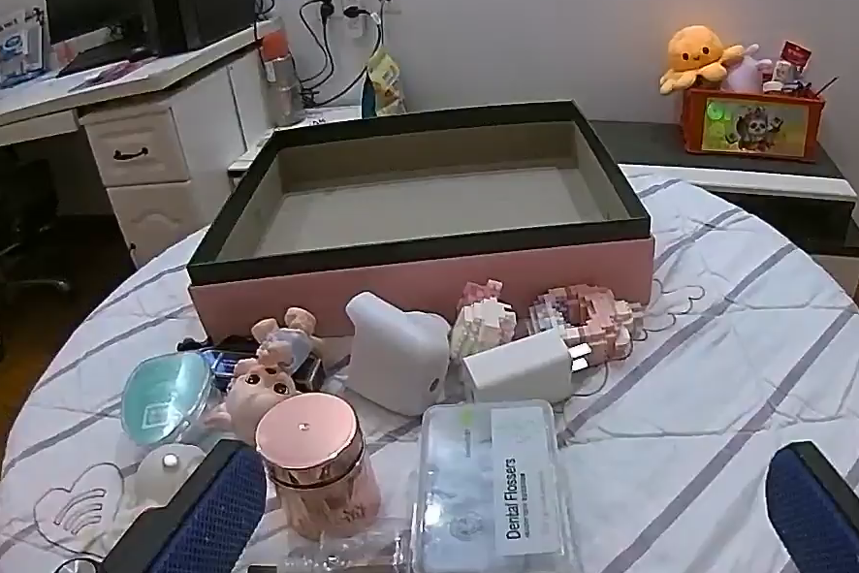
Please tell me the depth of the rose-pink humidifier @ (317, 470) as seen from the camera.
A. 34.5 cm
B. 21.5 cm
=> B.
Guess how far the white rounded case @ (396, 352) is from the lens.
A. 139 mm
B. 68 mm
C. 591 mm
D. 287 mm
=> D.
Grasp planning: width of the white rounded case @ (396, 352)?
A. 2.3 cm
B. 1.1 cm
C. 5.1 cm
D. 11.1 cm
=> C.
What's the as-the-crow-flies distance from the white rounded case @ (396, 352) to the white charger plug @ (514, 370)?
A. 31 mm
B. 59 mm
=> B.
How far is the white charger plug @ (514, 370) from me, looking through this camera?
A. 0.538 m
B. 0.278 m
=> B.
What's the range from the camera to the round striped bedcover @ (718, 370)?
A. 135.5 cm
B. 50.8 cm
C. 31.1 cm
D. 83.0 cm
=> C.
